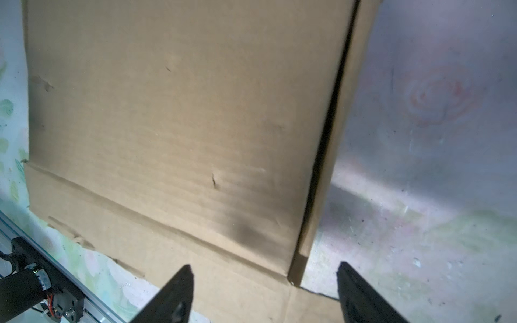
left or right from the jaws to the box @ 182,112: left
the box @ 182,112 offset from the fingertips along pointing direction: 0.059 meters
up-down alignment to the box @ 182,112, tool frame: 0.065 meters up
